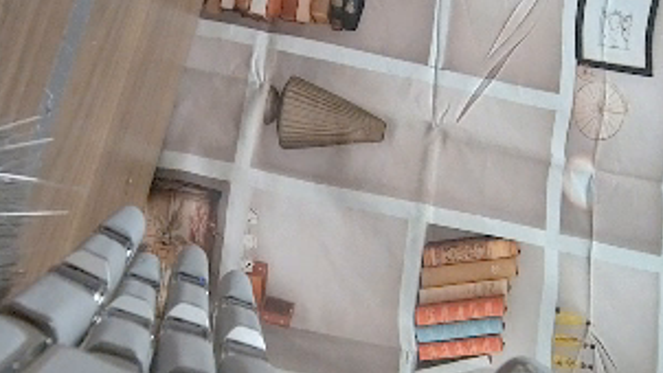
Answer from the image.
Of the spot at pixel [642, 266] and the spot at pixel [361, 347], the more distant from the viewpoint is the spot at pixel [642, 266].
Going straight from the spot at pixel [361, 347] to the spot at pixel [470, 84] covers 30.7 centimetres.
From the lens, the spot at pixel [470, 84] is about 61.2 centimetres away.
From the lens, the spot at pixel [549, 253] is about 58.7 centimetres away.
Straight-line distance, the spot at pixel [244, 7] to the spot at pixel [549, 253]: 42.7 centimetres.
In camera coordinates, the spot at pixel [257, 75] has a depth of 55.7 centimetres.
